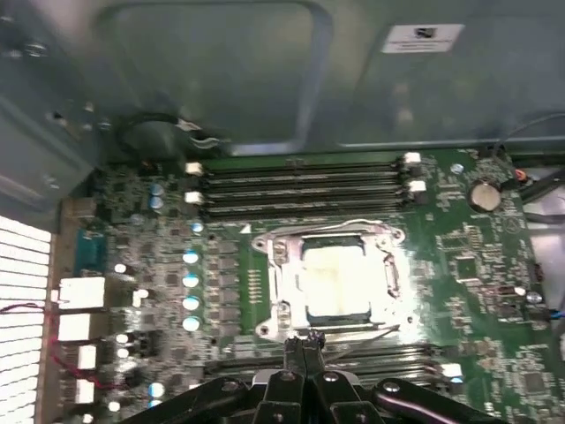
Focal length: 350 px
What's the depth to the cpu located at [333, 278] in inches?
about 8.9 inches

What's the depth to the motherboard located at [459, 247] in inches?
about 9.6 inches

What's the depth to the point at [361, 94] in inches?
about 7.6 inches

What's the depth to the point at [434, 199] in inches?
about 9.9 inches

What's the depth to the point at [312, 76] in inches?
about 6.9 inches

